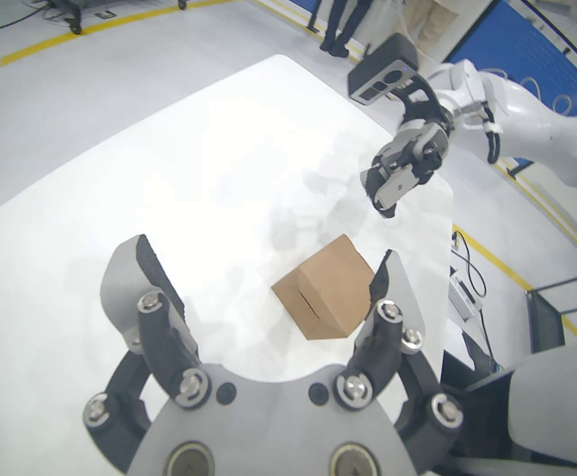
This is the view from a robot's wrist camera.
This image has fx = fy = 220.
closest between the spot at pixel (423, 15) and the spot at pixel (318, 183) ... The spot at pixel (318, 183).
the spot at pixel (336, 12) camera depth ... 6.2 feet.
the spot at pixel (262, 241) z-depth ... 1.0 feet.
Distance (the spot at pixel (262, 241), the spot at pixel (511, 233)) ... 8.4 feet.
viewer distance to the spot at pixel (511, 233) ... 5.8 feet.
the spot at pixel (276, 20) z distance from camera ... 7.1 feet.
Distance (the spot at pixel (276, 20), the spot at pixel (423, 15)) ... 4.7 feet.
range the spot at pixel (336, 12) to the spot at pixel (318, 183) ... 8.5 feet.
